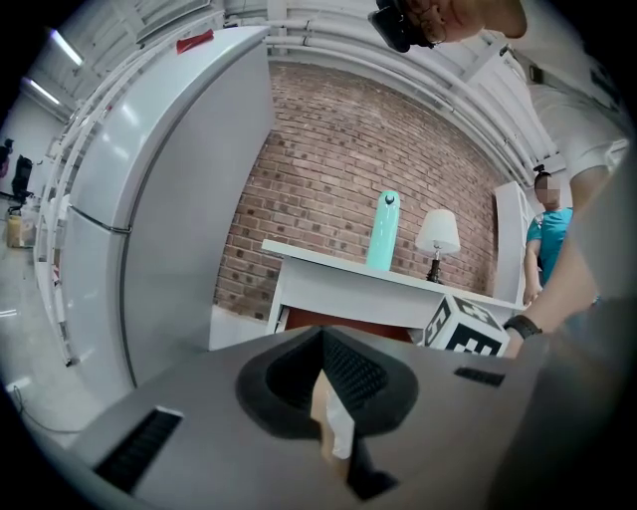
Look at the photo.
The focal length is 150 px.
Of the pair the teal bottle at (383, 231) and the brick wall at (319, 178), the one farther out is the brick wall.
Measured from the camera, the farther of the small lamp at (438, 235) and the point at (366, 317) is the small lamp at (438, 235).
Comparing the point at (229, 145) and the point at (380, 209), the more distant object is the point at (229, 145).
